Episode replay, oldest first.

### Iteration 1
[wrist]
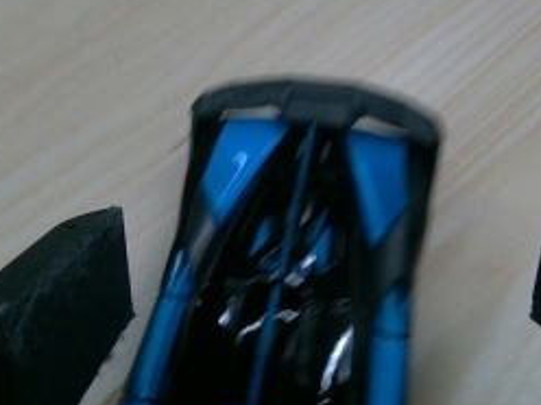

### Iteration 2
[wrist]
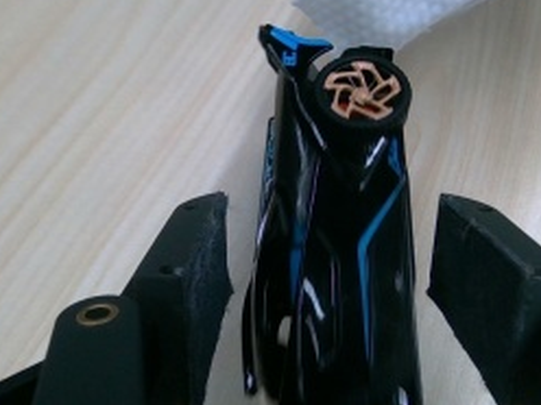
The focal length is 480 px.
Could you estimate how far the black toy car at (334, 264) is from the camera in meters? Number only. 0.079
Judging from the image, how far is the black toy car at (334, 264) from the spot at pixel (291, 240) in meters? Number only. 0.009
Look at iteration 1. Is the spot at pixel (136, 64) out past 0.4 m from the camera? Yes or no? No.
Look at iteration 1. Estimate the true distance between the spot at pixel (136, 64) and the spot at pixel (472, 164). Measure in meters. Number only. 0.133
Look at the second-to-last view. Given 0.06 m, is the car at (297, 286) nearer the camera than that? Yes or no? No.
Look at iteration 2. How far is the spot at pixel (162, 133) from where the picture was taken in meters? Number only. 0.187
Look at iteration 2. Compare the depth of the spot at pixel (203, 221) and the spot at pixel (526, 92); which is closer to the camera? spot at pixel (203, 221)
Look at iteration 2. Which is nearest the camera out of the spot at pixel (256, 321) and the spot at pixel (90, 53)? spot at pixel (256, 321)
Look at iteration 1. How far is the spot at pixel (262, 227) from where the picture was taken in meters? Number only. 0.124
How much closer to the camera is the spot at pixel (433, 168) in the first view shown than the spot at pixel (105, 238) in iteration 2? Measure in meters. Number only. 0.040
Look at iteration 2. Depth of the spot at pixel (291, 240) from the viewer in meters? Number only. 0.084
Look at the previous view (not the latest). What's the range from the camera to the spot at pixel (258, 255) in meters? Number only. 0.121
